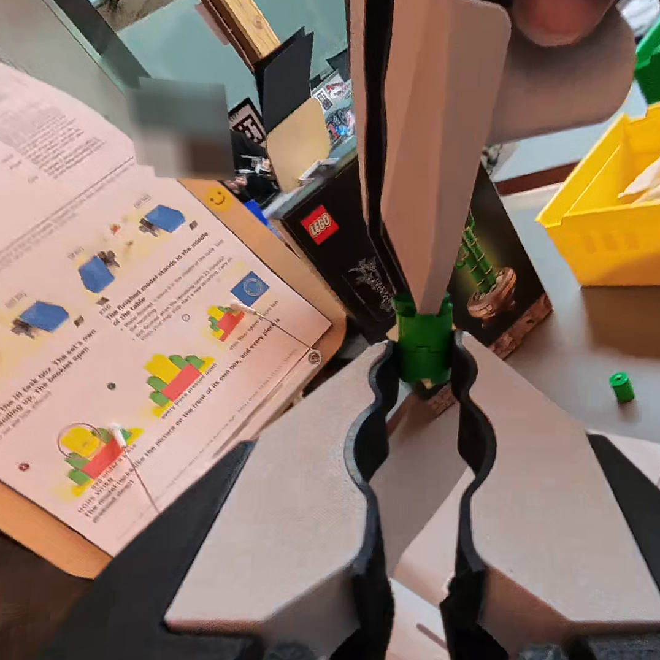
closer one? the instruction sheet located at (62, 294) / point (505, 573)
Point (505, 573), by the look of it.
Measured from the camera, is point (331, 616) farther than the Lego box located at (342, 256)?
No
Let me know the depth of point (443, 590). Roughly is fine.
Depth: 36 centimeters.
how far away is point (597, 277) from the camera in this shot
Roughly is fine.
The depth is 51 centimeters.
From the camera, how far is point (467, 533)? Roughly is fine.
Looks like 7 centimeters.
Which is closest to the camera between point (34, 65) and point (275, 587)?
Point (275, 587).
